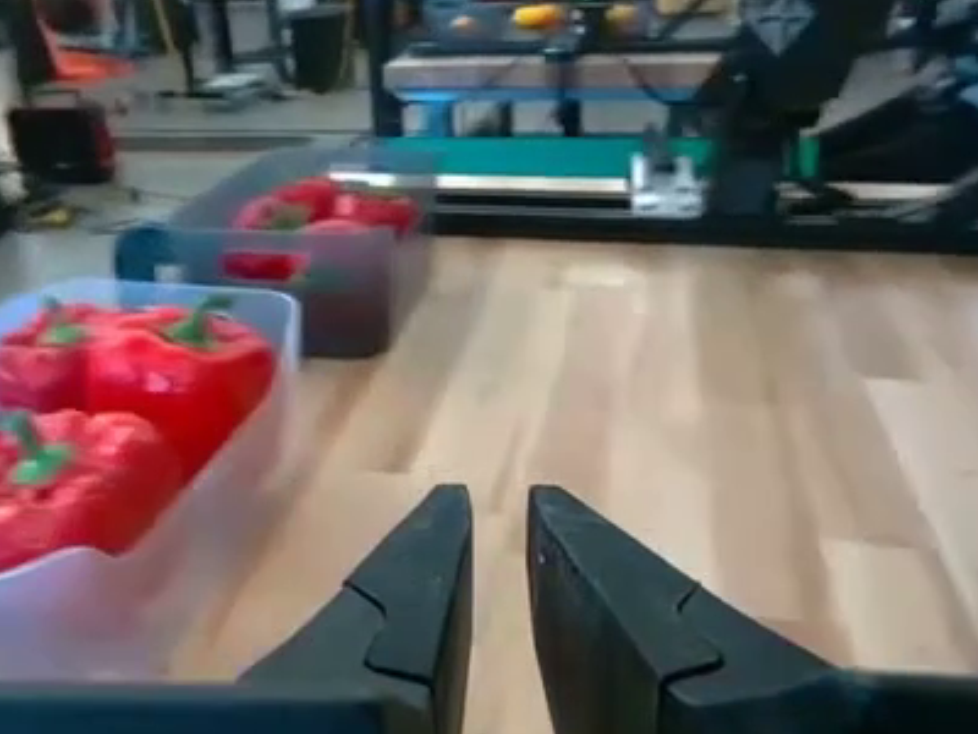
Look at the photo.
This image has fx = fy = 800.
### Is the dark grey plastic bin near x=360, y=285 at a distance of at most 18 centimeters from the gripper's fingertips, in a straight line?
No

### Lateral avoidance of the green stem near x=45, y=456: which direction should the gripper move?
right

### If the dark grey plastic bin near x=360, y=285 is the reference, is the green stem near x=45, y=456 closer to the camera or farther away?
closer

